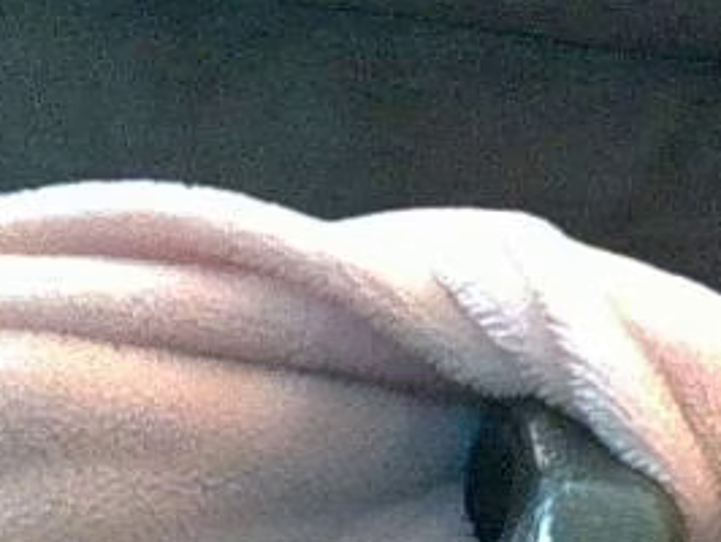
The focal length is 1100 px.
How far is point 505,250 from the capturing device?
0.301 ft

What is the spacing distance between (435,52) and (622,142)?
0.101 m

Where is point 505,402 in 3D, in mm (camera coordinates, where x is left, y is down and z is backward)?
(-12, 11, -88)

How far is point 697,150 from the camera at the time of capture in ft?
1.626

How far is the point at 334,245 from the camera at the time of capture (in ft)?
0.312

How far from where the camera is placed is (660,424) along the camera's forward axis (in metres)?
0.074

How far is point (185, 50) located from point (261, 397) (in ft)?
1.696

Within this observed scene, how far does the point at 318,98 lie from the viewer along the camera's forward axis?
56.1cm

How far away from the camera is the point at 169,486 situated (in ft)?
0.312

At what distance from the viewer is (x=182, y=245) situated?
100 mm

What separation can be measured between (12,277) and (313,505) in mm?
32

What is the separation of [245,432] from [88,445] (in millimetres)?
13

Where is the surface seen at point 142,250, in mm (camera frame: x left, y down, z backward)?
(19, -2, -101)

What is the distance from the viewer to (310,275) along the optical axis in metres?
0.095

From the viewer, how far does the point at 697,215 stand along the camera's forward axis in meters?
0.494

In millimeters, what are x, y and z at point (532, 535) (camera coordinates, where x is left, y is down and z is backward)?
(-10, 16, -65)

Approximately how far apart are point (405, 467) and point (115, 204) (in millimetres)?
34

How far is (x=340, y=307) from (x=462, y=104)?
44.6 centimetres
